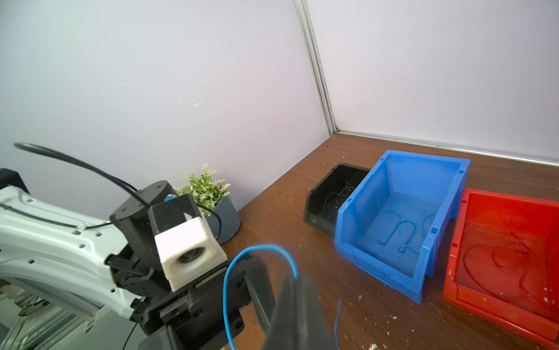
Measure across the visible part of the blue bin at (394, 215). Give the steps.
Real size: about 25.2 cm
Edges: (372, 275), (422, 154)
Size in the image = sqrt((422 - 372)^2 + (275 - 154)^2) = 131 px
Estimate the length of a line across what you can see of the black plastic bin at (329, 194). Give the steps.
Real size: about 18.7 cm
Edges: (314, 226), (348, 164)
Size in the image = sqrt((348 - 314)^2 + (226 - 164)^2) = 71 px
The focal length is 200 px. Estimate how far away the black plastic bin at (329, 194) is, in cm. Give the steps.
Depth = focal length * real size / size in the image = 200 * 18.7 / 71 = 52.7 cm
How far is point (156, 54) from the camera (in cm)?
50.8
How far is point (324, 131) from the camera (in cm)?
89.2
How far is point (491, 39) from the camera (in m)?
0.40
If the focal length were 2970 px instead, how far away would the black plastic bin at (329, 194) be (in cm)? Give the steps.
Depth = focal length * real size / size in the image = 2970 * 18.7 / 71 = 782.2 cm
